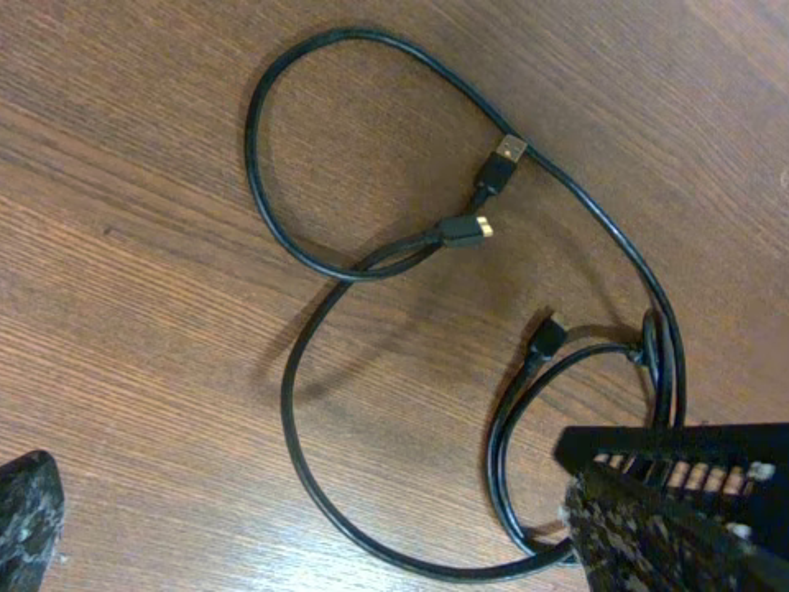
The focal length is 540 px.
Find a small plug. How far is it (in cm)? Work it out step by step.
Location: (464, 231)
Endpoints: (436, 231), (492, 231)
Apparent span = 492 − 436 = 56 px
Actual span ≈ 3.0 cm
Distance from the camera = focal length × actual span ÷ apparent span = 540 × 3.0 ÷ 56 = 28.9 cm
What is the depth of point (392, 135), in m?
0.270
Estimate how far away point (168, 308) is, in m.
0.237
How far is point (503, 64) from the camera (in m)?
0.291
